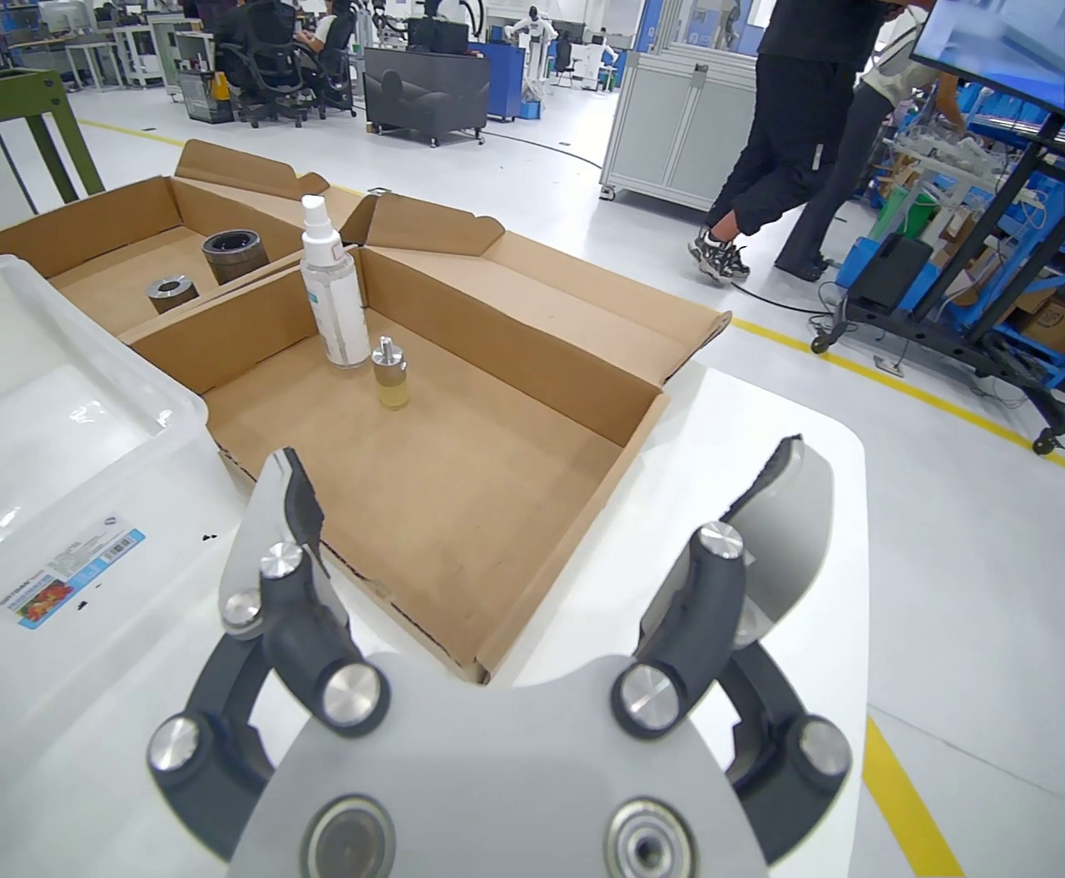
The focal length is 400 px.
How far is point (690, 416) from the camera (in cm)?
37.2
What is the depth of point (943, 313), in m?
1.624
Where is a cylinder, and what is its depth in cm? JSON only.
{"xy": [235, 251], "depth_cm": 35.8}
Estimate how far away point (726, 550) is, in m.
0.081
